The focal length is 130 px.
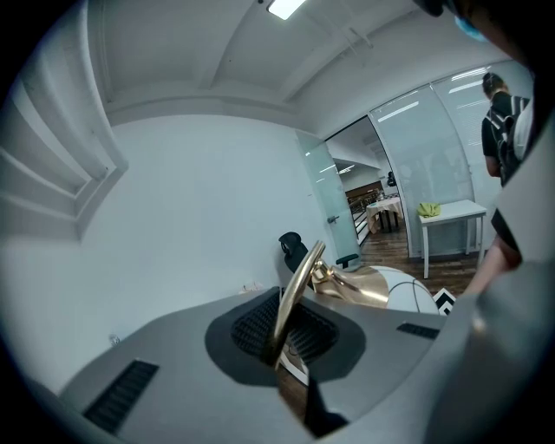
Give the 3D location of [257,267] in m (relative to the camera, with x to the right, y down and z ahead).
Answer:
(-0.169, 0.395, 1.083)

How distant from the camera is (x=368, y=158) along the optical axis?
310.7 cm

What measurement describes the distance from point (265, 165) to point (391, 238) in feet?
9.329

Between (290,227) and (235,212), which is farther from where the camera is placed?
(290,227)

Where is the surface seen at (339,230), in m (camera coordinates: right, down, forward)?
(0.904, 0.126, 1.808)

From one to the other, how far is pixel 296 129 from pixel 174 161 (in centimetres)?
160.8

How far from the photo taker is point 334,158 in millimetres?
2366

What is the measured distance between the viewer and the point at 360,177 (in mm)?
3596

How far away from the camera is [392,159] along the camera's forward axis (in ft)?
4.293

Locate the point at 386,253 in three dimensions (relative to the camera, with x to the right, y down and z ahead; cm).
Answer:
(189.9, 56.1, 187.3)

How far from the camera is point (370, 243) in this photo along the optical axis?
2.478 meters

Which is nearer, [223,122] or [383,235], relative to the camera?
[223,122]

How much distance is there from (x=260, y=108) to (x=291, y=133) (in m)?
0.548

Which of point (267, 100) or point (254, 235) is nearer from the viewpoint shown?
point (254, 235)

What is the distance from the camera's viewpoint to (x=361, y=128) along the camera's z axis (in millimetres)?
1940

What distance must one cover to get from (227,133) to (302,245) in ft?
4.323

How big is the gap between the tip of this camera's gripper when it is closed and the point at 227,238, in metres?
0.957

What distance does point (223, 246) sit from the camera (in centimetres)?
95.0

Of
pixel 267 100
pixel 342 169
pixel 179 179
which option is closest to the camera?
pixel 179 179

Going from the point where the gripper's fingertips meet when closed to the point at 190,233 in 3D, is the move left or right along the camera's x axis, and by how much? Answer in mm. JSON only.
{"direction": "left", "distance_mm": 628}

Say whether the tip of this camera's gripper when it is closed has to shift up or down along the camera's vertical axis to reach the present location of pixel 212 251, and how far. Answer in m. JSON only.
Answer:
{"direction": "down", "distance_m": 0.165}

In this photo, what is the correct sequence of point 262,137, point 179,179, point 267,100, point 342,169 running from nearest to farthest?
point 179,179 → point 262,137 → point 267,100 → point 342,169

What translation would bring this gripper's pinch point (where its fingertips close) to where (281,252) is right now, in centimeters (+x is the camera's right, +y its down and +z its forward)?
(2.8, 24.6, 112.4)

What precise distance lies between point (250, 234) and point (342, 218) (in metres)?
1.463

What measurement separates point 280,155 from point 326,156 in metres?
0.966

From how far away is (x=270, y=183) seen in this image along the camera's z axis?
4.188ft

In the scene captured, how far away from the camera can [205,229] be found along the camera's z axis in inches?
35.12
